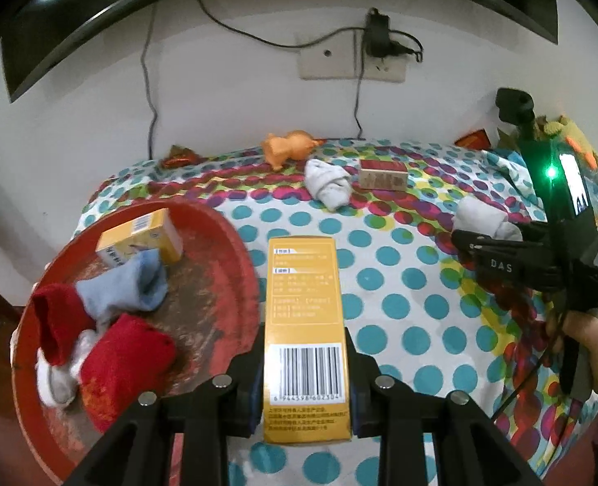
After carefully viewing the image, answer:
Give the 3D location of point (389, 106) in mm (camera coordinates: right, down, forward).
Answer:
(140, -217, 337)

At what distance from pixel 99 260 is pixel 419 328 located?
35.0cm

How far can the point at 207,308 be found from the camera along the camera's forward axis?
189mm

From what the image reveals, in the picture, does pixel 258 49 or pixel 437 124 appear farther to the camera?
pixel 437 124

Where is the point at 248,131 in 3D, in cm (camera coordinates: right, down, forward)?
(-8.1, -17.9, 37.0)

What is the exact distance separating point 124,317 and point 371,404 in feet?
0.561

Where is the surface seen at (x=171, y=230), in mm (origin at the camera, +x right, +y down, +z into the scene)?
(-120, -14, 216)

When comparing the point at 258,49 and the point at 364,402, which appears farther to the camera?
the point at 258,49

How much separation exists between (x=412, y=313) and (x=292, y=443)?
0.141 m

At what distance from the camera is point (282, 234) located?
0.242 metres

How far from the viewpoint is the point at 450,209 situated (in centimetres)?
25.2

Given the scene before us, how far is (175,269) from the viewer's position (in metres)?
0.221

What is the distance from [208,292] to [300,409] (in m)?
0.148

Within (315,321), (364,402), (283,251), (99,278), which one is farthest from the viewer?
(99,278)

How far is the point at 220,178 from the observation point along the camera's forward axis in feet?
1.064

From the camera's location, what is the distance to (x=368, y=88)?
31.8cm

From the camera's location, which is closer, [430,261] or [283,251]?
[283,251]

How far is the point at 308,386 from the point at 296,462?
0.276 ft

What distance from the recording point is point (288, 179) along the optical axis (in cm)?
30.8

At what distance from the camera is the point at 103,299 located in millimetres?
156

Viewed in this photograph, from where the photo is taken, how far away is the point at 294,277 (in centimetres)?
10.8

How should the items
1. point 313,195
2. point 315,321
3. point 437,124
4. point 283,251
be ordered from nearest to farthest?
point 315,321 < point 283,251 < point 313,195 < point 437,124

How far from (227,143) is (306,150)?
149mm
